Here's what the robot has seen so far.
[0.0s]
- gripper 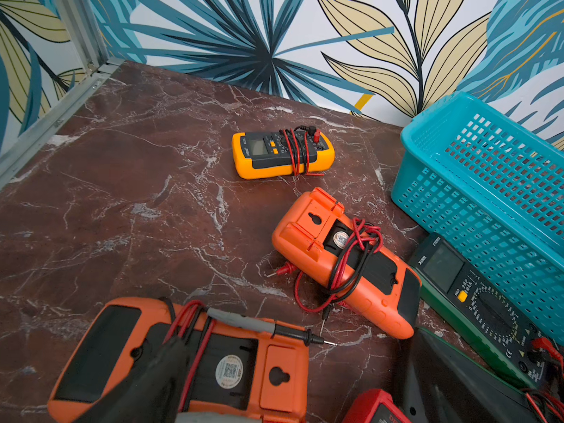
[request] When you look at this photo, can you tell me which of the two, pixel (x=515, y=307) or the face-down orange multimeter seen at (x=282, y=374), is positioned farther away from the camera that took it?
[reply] pixel (x=515, y=307)
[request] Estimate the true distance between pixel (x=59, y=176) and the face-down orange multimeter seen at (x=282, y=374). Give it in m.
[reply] 0.321 m
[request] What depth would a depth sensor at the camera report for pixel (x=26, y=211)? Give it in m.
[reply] 0.268 m
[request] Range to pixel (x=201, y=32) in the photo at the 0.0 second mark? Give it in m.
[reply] 0.433 m
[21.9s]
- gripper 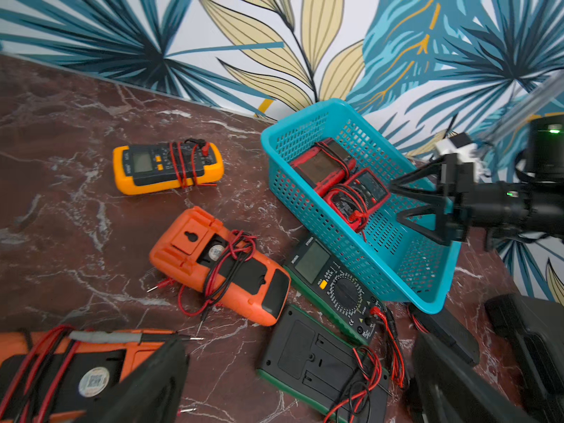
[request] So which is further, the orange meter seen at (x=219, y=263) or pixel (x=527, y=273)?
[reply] pixel (x=527, y=273)
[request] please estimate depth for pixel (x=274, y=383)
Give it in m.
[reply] 0.281 m
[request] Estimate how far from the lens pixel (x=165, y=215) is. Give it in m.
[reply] 0.362 m
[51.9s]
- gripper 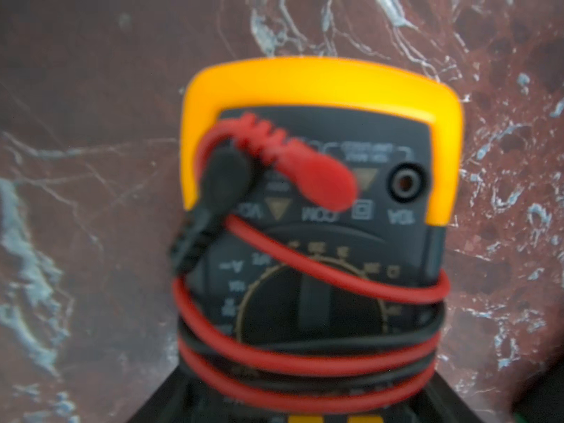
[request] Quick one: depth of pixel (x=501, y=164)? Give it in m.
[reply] 0.104 m
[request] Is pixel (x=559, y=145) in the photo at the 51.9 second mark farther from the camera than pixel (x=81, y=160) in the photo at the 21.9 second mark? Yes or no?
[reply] no
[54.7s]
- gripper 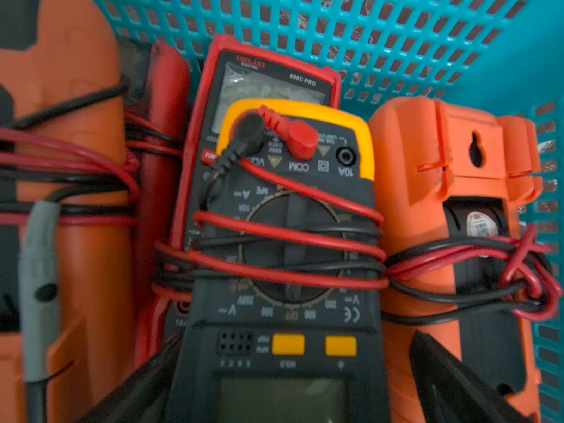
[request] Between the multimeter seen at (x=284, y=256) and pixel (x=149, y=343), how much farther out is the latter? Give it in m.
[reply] 0.036 m
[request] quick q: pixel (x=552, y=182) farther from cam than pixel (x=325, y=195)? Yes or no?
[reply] yes
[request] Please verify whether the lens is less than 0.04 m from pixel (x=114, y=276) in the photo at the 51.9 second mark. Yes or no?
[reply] no
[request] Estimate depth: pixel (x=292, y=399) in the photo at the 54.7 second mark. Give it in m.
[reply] 0.073 m
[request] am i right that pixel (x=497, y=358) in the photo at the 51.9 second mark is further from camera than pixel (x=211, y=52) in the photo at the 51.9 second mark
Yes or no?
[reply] yes
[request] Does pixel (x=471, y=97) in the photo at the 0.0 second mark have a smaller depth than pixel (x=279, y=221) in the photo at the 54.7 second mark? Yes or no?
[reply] no
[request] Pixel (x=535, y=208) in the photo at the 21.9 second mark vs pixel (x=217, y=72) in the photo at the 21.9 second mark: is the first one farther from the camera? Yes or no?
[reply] no
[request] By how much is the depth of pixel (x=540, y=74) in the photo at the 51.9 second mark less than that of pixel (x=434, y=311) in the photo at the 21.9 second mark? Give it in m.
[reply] 0.206 m
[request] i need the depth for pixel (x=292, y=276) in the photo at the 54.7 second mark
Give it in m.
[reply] 0.075 m
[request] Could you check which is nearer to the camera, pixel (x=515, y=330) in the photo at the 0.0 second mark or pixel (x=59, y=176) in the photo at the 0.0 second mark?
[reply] pixel (x=515, y=330) in the photo at the 0.0 second mark
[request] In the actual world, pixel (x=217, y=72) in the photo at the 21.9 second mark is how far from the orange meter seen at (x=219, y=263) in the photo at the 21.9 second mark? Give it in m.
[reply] 0.375 m
